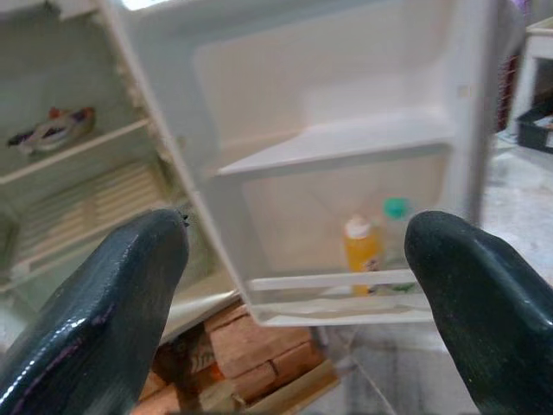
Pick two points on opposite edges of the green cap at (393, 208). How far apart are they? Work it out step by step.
Real size: about 3.4 cm
Edges: (384, 208), (408, 208)
Size in the image = 408 - 384 = 24 px
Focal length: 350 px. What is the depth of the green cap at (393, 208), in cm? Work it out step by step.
Distance = focal length * real size / size in the image = 350 * 3.4 / 24 = 49.6 cm
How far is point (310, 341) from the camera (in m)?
0.81
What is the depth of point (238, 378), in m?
0.78
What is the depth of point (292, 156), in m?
0.45
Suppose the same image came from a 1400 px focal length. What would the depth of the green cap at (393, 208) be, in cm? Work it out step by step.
Distance = focal length * real size / size in the image = 1400 * 3.4 / 24 = 198.3 cm
